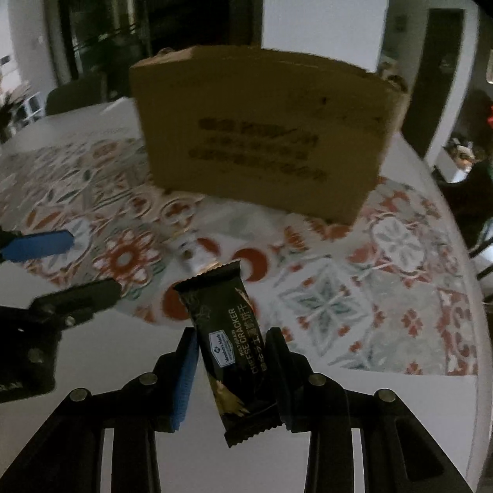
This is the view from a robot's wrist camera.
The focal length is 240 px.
How far is the black cheese cracker packet near [214, 297] located from the cardboard box near [277, 129] (inches)? Just the number.
=> 6
Could a parallel gripper set to 0.5 inches close around the black cheese cracker packet?
=> Nope.
